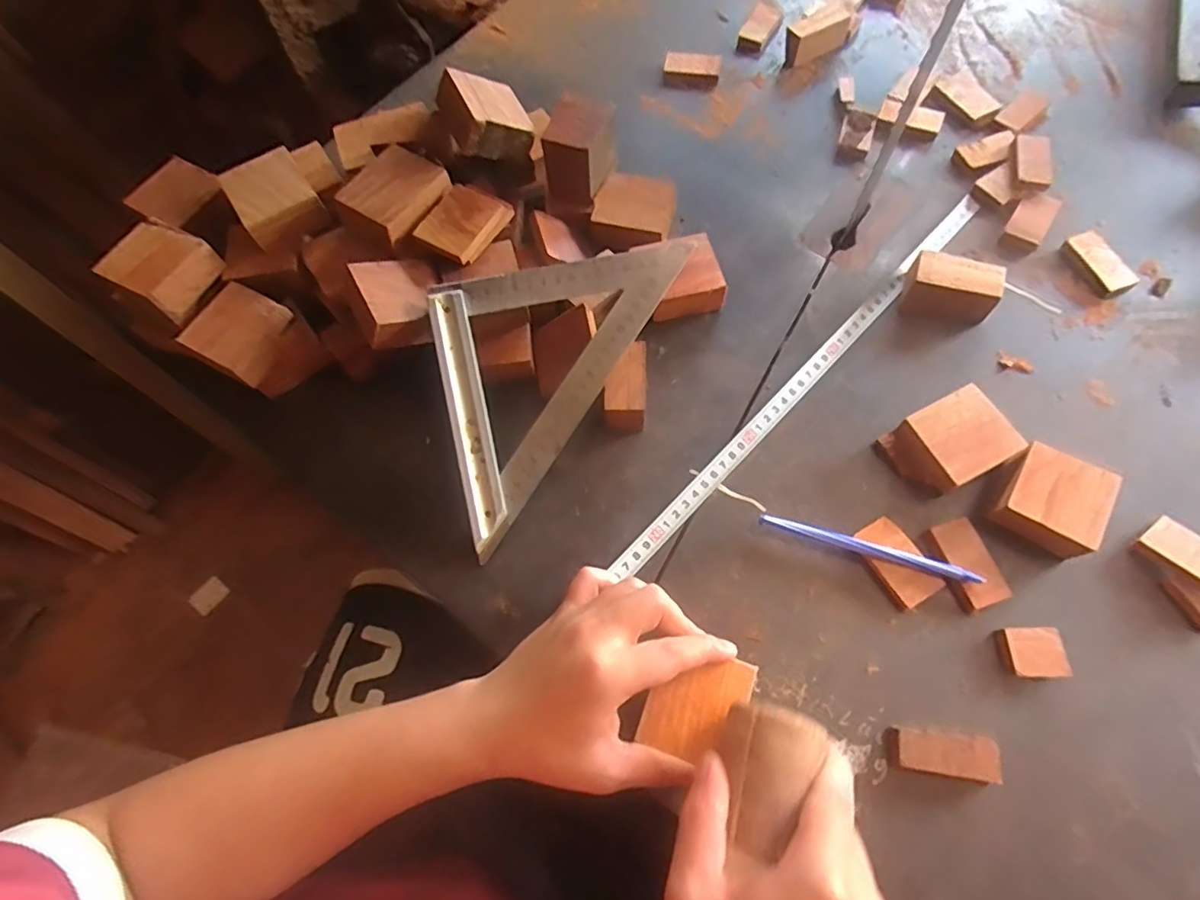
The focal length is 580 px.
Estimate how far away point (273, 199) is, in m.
0.416
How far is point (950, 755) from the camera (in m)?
0.325
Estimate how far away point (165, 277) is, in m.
0.401
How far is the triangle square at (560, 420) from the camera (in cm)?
40.0
